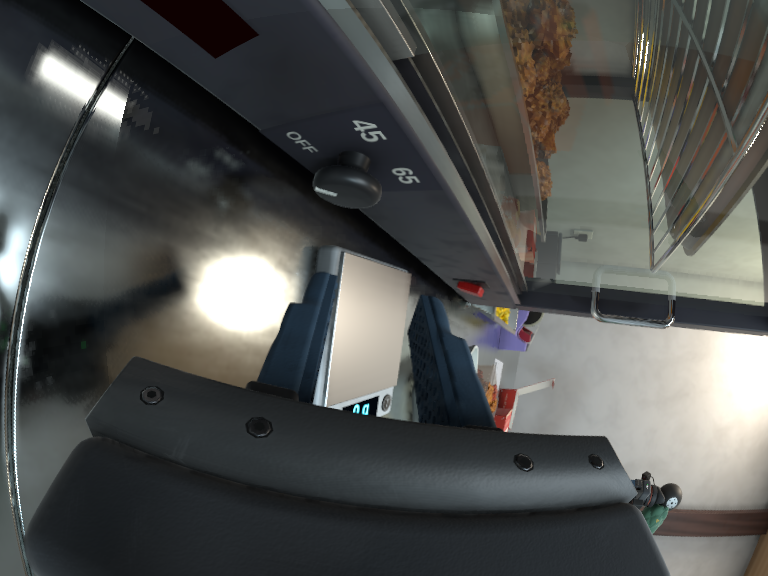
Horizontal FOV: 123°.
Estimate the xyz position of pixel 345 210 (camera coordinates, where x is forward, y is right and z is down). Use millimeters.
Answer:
(240, -26, -53)

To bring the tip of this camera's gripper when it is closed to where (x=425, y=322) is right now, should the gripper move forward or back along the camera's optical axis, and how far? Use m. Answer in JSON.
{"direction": "back", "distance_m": 0.021}

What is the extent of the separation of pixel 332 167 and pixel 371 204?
27 mm

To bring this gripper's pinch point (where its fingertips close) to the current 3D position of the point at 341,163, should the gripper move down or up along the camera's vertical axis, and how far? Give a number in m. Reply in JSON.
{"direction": "up", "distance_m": 0.064}

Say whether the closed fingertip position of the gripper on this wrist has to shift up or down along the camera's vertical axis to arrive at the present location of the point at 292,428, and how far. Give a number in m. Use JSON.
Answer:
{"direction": "down", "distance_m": 0.017}

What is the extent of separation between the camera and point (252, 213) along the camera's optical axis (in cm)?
16.9

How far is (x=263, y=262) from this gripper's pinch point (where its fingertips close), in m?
0.068

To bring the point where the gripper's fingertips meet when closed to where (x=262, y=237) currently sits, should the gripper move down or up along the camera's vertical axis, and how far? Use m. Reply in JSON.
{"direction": "up", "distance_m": 0.033}

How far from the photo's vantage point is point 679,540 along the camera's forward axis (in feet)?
3.390

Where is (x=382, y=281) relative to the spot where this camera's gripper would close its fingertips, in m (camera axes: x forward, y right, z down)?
(0.103, 0.003, -0.012)

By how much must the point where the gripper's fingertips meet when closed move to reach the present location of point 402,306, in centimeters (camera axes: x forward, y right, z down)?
(13.6, 1.9, 0.8)

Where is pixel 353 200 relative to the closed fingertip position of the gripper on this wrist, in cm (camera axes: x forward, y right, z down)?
(0.9, -1.0, -4.8)

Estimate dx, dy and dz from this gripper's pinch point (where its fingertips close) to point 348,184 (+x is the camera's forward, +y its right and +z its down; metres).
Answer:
(-0.007, -0.011, -0.051)

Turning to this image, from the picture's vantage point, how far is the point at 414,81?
0.121m

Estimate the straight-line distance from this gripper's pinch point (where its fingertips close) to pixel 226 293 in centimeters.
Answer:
7.2

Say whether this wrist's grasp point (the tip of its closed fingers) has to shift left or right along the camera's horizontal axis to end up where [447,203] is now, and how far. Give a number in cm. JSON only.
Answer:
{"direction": "right", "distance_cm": 4.0}

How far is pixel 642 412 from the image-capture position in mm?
1343

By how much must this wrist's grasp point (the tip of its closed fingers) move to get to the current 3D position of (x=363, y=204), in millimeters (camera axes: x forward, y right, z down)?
(12, -5, -46)

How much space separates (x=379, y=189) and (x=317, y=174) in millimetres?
28

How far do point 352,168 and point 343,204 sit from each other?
0.087 feet
